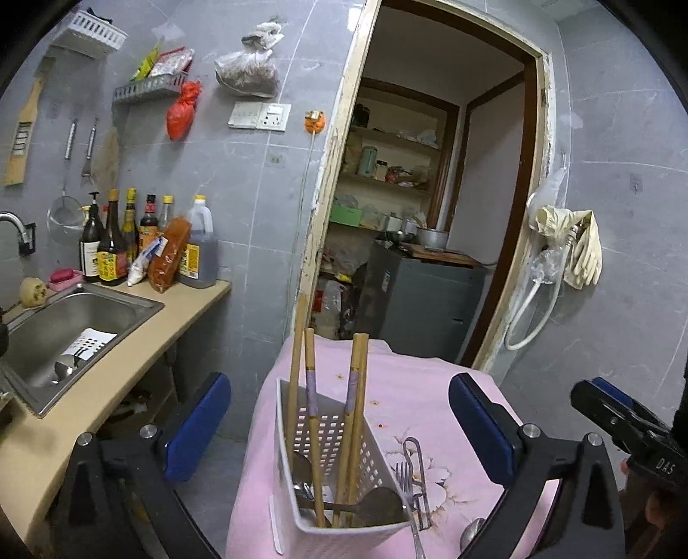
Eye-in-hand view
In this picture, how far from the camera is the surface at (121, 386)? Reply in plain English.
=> From where the picture was taken, the surface at (121, 386) is about 278 mm away.
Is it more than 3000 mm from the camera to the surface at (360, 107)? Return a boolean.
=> false
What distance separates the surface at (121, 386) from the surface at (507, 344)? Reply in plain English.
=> The segment joining the surface at (121, 386) and the surface at (507, 344) has a length of 975 mm.
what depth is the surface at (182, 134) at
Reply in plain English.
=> The surface at (182, 134) is at a depth of 561 mm.
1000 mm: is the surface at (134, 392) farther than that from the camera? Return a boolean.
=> false
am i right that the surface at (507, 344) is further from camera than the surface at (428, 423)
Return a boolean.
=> true
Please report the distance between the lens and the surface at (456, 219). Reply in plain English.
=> Looking through the camera, the surface at (456, 219) is about 1636 mm away.
